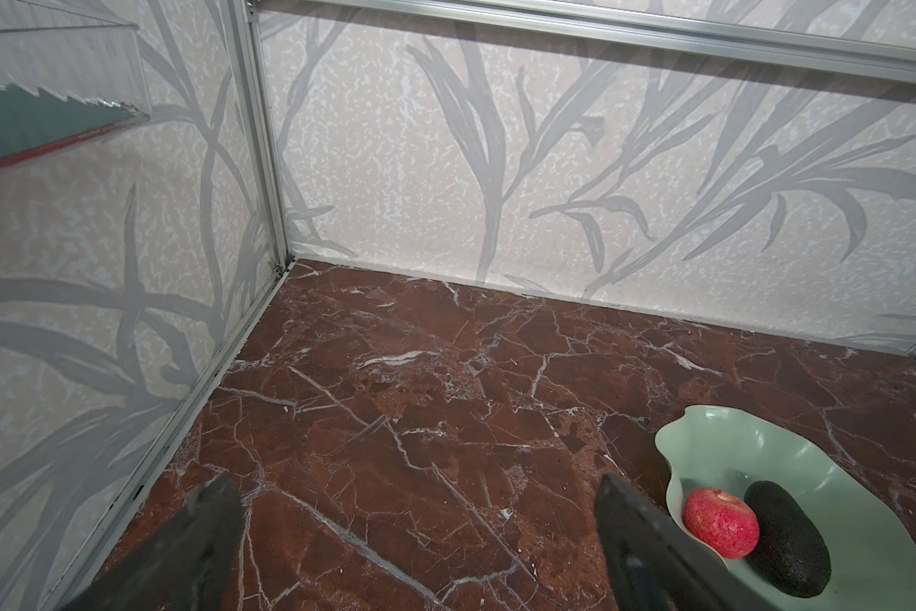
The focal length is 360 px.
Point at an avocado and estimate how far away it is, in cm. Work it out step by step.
Position in the image: (790, 557)
Edge pixels: (751, 567), (809, 519)
Apparent span = sqrt((809 - 751)^2 + (567 - 519)^2) = 75 px
Actual span ≈ 7.0 cm
Distance = focal length * actual span / apparent span = 360 * 7.0 / 75 = 33.6 cm
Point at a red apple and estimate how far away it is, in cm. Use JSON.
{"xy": [719, 518], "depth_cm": 34.8}
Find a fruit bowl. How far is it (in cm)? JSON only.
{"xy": [726, 449], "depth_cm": 42.8}
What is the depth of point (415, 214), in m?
0.64
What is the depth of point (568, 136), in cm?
53.4
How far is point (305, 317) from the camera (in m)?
0.56
